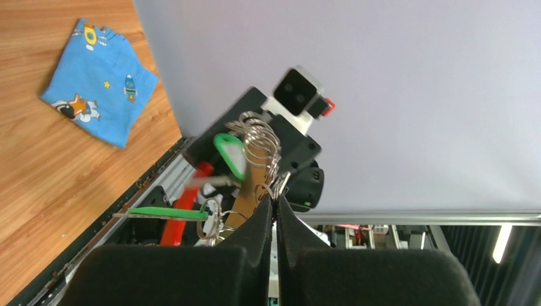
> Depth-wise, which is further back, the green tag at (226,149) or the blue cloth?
It would be the blue cloth.
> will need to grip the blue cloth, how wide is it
0.161 m, roughly.
